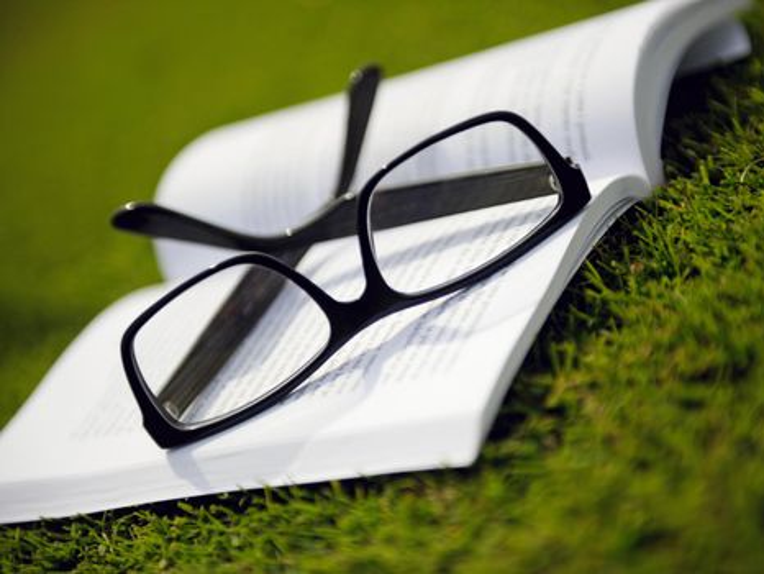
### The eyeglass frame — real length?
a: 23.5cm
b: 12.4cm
b

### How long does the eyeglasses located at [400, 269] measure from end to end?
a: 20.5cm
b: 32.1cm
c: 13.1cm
c

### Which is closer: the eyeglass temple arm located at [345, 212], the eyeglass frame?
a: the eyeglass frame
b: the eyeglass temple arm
a

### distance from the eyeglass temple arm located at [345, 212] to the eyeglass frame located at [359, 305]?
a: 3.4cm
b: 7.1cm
b

